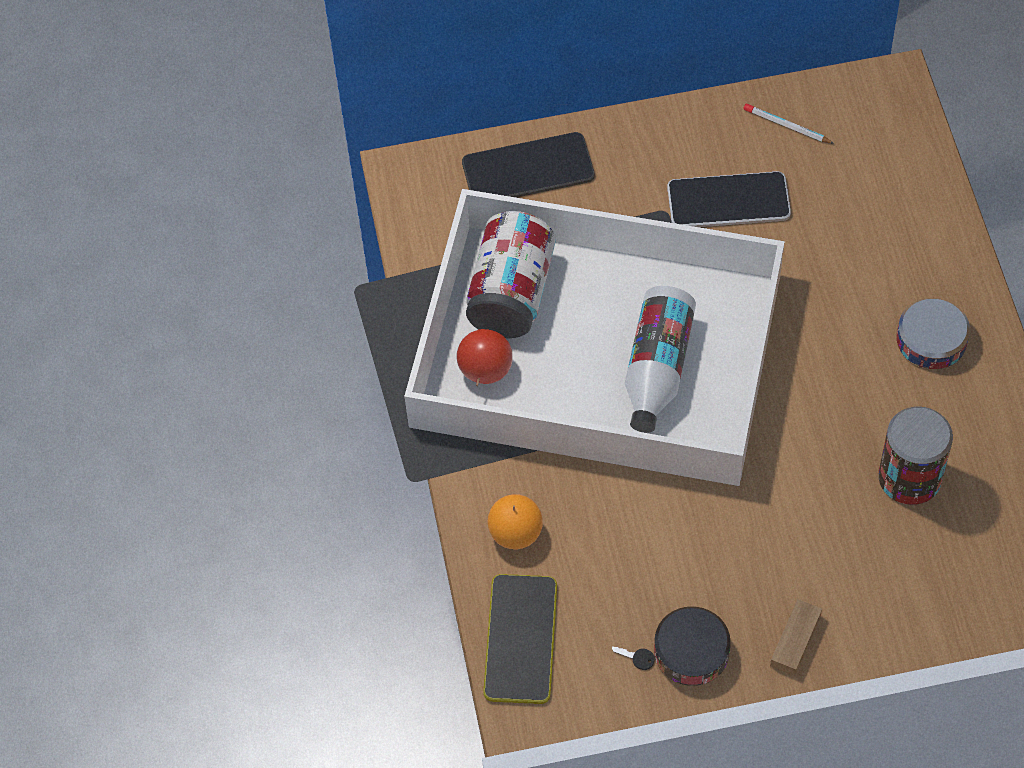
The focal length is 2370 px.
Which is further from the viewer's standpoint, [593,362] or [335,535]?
[335,535]

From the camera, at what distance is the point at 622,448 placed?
276.5cm

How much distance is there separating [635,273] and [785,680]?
56.5 centimetres

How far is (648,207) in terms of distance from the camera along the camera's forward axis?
298.5cm

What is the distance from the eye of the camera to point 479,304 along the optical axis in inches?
111.37

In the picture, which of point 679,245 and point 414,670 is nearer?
point 679,245

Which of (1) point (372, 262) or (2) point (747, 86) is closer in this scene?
(2) point (747, 86)

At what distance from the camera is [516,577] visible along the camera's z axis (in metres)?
2.72

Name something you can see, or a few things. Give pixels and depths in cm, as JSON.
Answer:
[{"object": "phone", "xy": [520, 639], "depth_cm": 268.5}, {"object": "key", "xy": [638, 657], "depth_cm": 267.4}]

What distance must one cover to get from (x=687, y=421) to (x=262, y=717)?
3.041 ft

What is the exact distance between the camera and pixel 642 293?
2.92m

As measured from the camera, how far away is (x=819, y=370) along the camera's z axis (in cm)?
285.8

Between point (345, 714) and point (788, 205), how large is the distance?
1014mm

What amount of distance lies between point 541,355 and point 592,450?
0.16 m

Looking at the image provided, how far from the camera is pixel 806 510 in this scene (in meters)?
2.76

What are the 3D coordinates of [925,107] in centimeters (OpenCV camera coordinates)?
(53.2, -35.6, 304.8)

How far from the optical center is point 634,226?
2.89 meters

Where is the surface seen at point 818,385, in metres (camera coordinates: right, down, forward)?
(0.368, 0.002, 2.847)
